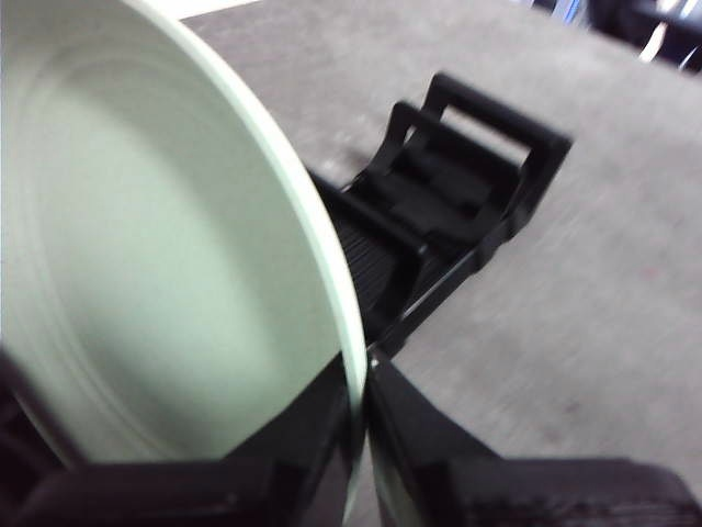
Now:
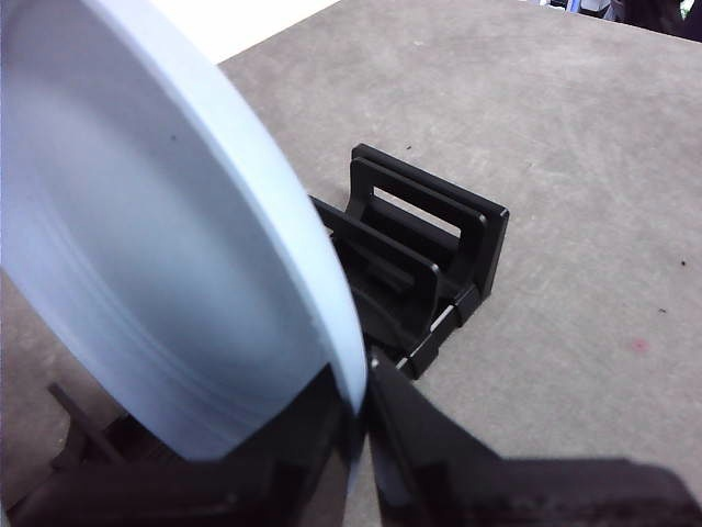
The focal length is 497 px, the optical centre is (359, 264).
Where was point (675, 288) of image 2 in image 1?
[673, 238]
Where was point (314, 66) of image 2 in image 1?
[357, 19]
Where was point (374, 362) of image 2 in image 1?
on the gripper
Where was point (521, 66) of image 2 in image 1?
[540, 58]
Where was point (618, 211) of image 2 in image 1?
[626, 178]
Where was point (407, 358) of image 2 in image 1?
[475, 250]
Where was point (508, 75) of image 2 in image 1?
[529, 62]
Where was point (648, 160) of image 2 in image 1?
[647, 147]
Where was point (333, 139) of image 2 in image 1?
[382, 82]
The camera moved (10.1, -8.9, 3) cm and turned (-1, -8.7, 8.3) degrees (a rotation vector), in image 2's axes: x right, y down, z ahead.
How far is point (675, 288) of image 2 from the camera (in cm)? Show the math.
Match in image 1: (673, 238)
Lens distortion: small
Without the rotation = (673, 238) rotated by (1, 8.7, -8.3) degrees = (782, 169)
Parallax in y = 169 - 288 = -119 px
Pixels from centre = 169 - 264 = -95 px
Depth = (focal length * move down - pixels from centre * move ahead) / parallax = (497 * (-8.9) - (-95) * 3) / (-119) = (-4423.3 - (-285)) / (-119) = -4138.3 / (-119) = 34.8 cm
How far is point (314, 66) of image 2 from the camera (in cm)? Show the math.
Match in image 1: (357, 19)
Lens distortion: small
Without the rotation = (357, 19) rotated by (1, 8.7, -8.3) degrees = (396, 4)
Parallax in x = 396 - 314 = 82 px
Pixels from centre = 396 - 359 = 37 px
Depth = (focal length * move right - pixels from centre * move ahead) / parallax = (497 * 10.1 - 37 * 3) / 82 = (5019.7 - 111) / 82 = 4908.7 / 82 = 59.9 cm
